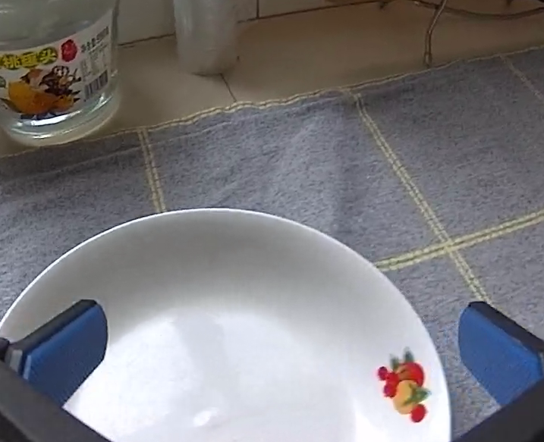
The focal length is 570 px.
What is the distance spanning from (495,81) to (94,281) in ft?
1.100

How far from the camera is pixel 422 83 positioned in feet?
1.325

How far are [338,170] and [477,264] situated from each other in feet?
0.328

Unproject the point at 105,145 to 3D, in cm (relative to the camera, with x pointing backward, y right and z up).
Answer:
(-35.7, -10.9, 4.8)

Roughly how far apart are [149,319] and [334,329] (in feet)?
0.290

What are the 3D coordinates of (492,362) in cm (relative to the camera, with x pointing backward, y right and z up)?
(-12.1, 5.0, -3.3)

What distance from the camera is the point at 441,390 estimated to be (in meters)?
0.201

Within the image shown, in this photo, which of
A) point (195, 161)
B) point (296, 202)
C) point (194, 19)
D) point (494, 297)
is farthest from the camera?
point (194, 19)

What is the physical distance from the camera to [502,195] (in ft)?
1.096

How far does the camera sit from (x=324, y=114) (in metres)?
0.374

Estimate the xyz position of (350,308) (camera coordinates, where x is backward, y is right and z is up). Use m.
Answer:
(-0.241, 0.033, -0.038)

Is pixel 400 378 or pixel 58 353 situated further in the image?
pixel 400 378

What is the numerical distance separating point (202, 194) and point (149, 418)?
14.1cm

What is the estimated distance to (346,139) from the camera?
0.362m

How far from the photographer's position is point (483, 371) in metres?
0.125

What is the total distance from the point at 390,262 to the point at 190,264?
0.349ft

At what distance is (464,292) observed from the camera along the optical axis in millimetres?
288

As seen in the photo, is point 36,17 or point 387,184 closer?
point 36,17

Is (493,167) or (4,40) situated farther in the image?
(493,167)

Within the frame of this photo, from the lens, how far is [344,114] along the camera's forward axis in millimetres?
378

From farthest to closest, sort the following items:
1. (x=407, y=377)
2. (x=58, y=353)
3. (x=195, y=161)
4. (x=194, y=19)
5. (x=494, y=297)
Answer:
(x=194, y=19) > (x=195, y=161) > (x=494, y=297) > (x=407, y=377) > (x=58, y=353)

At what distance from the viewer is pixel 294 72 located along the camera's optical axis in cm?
42.0

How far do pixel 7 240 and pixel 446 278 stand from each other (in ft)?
0.810
